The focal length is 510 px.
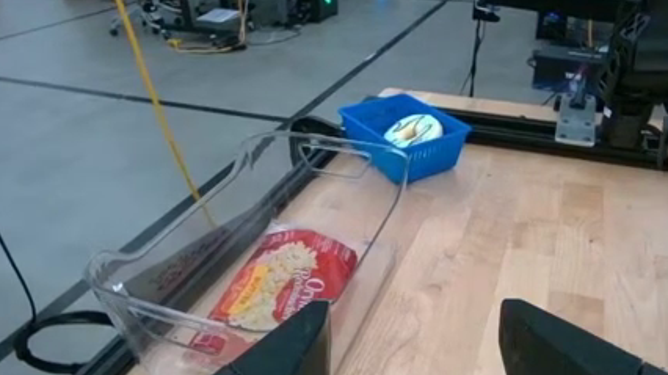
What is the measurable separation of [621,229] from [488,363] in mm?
248

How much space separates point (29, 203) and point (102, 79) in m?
1.661

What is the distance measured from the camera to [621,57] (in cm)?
59.9

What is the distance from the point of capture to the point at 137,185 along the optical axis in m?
2.375

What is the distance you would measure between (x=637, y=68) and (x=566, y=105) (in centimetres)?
15.2

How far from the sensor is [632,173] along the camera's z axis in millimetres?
616

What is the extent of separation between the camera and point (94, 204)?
7.346 ft

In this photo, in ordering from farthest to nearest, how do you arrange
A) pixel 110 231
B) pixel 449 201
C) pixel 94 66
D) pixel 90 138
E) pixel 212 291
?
pixel 94 66 → pixel 90 138 → pixel 110 231 → pixel 449 201 → pixel 212 291

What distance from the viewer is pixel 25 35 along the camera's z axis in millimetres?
4812

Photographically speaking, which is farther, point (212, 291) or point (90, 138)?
point (90, 138)

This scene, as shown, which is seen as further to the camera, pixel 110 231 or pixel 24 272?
pixel 110 231

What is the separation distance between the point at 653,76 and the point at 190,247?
0.551m

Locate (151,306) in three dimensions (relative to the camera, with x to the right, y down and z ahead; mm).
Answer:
(-119, 78, 333)

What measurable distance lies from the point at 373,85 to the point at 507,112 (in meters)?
2.592

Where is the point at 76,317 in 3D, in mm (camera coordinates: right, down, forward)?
(-678, 345, 1352)

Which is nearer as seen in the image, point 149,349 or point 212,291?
point 149,349

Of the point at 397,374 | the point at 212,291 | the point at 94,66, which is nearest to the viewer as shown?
the point at 397,374

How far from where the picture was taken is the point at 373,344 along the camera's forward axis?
40.3cm

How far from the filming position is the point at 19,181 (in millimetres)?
2457

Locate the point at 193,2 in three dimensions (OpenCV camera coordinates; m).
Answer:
(-1.267, -1.673, 4.844)

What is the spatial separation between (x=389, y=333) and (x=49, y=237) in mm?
1997

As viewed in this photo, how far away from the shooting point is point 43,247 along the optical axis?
198.6 cm

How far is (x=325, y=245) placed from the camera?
470 mm
